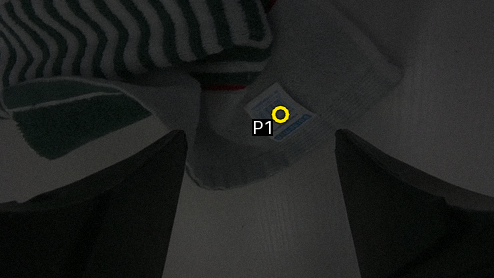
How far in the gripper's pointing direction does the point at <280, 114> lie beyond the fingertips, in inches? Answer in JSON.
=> {"estimate_in": 1.9}
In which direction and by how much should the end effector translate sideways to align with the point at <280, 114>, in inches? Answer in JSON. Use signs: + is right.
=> {"right_in": 0.5}
